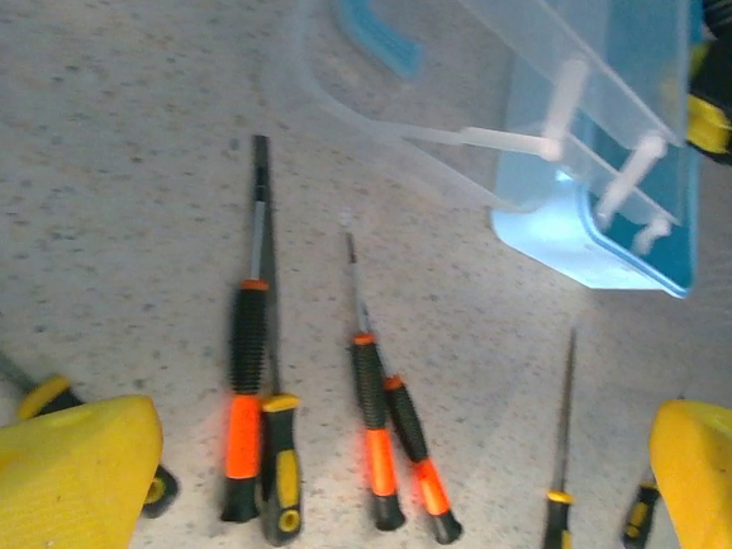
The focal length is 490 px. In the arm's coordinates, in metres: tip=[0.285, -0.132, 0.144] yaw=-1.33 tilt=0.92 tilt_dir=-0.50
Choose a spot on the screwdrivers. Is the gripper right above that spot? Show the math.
Screwdrivers: at (252, 398)
Going straight down, the gripper lands at: (179, 369)
Gap right in the image ~ 0.027 m
Gap up in the image ~ -0.013 m
Image right, in the arm's axes = (cos(yaw), sin(yaw)) = (cos(-1.33), sin(-1.33)) = (0.238, -0.971)
Image up, in the arm's axes = (-sin(yaw), cos(yaw)) = (0.971, 0.238)
Move = gap right * image right + gap up * image up = 0.027 * (0.238, -0.971) + (-0.013) * (0.971, 0.238) = (-0.006, -0.029) m
New position = tip + move = (0.285, -0.132) + (-0.006, -0.029) = (0.279, -0.161) m
Length of the move = sqrt((-0.006)**2 + (-0.029)**2) = 0.030 m
Lined up (within 0.02 m)? 0.030 >= 0.02, so no
